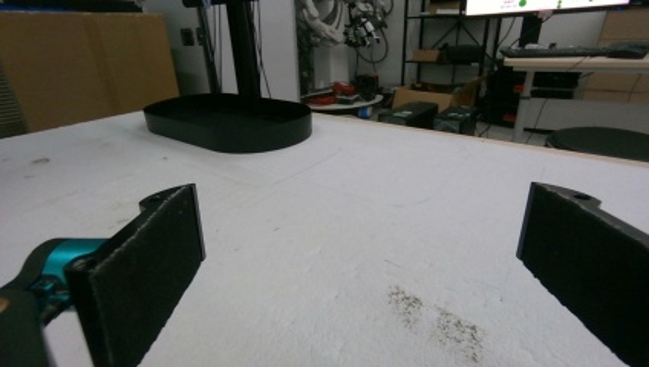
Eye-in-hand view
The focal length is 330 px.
Query: Can you estimate how far the spot at (163, 81) is from the spot at (94, 112), in metres?
Result: 0.391
Query: Please tell me whether the spot at (80, 194) or the spot at (163, 81) is farther from the camera.
Result: spot at (163, 81)
Query: Find which of the spot at (384, 328) and the spot at (459, 187) lies farther from the camera.
Result: spot at (459, 187)
Query: In this image, which is closer: the spot at (94, 112) or the spot at (410, 77)?
Result: spot at (94, 112)
Query: Give me the range from the camera to the spot at (339, 181). Report lengths in metres.
Result: 0.318
